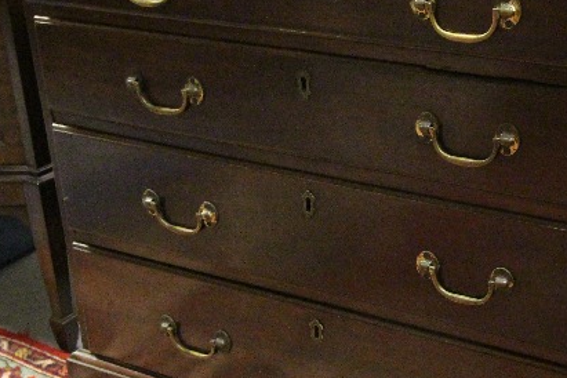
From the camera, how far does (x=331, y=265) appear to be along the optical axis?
1.39 m

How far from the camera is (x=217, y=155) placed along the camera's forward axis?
1448mm

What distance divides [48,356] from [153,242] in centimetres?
63

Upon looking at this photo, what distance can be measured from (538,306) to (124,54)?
0.69 metres

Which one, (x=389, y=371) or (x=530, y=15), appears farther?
(x=389, y=371)

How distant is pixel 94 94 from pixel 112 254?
0.27 m

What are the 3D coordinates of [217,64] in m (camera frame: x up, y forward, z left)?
(0.17, 1.38, 0.09)

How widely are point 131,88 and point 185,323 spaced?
39 centimetres

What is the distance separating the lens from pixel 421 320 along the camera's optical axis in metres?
1.34

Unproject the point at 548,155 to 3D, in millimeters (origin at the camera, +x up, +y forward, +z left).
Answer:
(40, 1148, -312)

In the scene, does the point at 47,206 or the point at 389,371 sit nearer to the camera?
the point at 389,371

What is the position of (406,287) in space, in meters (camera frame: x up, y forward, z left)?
(-0.13, 1.33, -0.17)

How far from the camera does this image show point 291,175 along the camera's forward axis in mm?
1380

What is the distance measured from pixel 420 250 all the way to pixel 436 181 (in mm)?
107

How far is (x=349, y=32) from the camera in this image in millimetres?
1243

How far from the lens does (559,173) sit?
3.76 ft

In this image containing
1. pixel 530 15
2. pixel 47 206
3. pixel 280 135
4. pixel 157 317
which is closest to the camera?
pixel 530 15

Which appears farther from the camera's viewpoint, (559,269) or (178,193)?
(178,193)

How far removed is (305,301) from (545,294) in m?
0.38

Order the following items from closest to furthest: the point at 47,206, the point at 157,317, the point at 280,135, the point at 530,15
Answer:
the point at 530,15, the point at 280,135, the point at 157,317, the point at 47,206

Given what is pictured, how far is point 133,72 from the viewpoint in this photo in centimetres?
148

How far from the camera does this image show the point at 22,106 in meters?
1.91

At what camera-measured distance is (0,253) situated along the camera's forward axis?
8.32 ft
